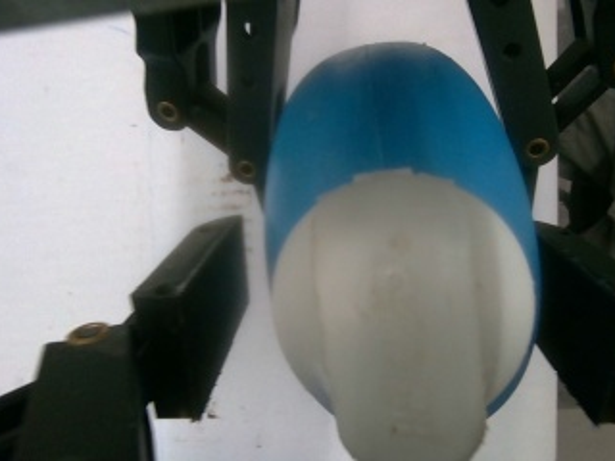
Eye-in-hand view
Question: Find the distance between pixel (x=175, y=204) and the camera. Spell it out.
Answer: Thirty-two centimetres.

Question: How much extra distance from the camera does pixel (x=93, y=194) have compared with pixel (x=306, y=108)? Spell it out.
Answer: Twenty-five centimetres.

Question: How far does pixel (x=358, y=60) lie from the point of view of this shot? Spell it out.
Answer: Eight centimetres.

Question: Depth estimate for pixel (x=125, y=260), please. Spell it out.
Answer: Thirty-three centimetres.

Question: Does the camera see pixel (x=602, y=37) from a shorter distance than pixel (x=223, y=131)?
Answer: Yes.

